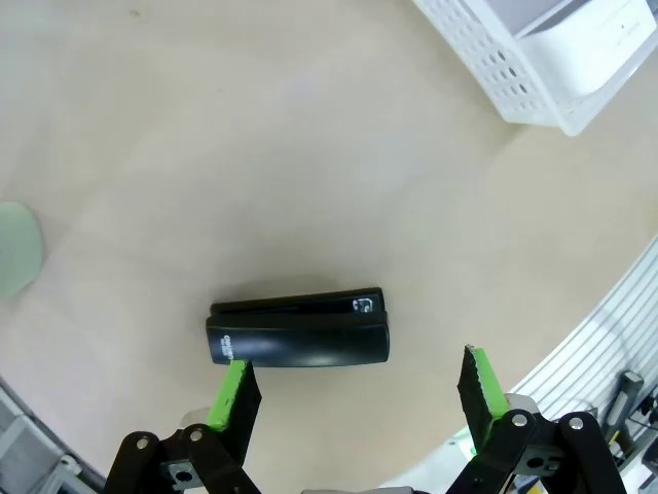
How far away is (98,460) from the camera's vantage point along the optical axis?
0.272 meters

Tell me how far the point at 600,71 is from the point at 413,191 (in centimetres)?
15.7

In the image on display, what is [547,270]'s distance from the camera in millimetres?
278

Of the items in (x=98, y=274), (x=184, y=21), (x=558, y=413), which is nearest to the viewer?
(x=184, y=21)

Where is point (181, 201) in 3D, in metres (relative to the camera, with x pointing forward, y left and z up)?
(0.232, 0.099, 0.034)

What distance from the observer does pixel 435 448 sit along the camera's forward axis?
12.08 inches

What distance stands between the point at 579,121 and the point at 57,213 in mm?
354

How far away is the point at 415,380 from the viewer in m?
0.285

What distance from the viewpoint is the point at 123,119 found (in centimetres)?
21.4

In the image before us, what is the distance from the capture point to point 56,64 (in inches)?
7.68

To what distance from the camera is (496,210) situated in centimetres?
26.0

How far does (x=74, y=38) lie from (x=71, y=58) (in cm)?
1.6

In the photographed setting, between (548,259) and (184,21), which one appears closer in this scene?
(184,21)

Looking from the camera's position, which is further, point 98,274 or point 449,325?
point 449,325

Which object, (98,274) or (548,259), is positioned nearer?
(98,274)

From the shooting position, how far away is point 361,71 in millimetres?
227

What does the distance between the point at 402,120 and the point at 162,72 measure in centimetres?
16.5

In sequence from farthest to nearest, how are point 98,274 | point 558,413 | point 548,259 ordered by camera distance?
1. point 558,413
2. point 548,259
3. point 98,274

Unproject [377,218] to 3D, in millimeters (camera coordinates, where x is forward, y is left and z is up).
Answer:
(251, -32, 23)

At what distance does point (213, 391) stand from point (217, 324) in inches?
3.16

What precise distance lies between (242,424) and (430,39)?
255 millimetres

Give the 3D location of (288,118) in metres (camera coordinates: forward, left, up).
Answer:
(0.229, 0.027, 0.086)

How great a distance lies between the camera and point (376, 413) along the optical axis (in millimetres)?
289
